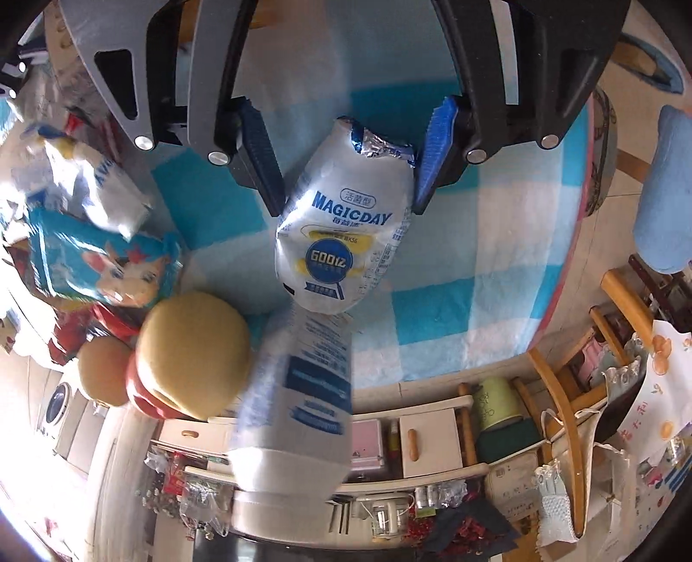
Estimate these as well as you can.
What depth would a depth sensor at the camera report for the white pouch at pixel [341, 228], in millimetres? 110 mm
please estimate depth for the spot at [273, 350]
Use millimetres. 127 mm
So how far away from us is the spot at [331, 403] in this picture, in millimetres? 113 mm
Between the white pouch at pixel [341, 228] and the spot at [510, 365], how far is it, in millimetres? 1274 mm
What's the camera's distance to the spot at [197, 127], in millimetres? 60 mm
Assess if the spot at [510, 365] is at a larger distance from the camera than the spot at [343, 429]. yes
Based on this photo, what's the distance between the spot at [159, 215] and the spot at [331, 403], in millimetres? 142 mm
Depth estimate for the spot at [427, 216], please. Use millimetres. 132 mm
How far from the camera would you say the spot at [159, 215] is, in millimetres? 128 mm
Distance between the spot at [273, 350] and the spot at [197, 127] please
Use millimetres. 105 mm
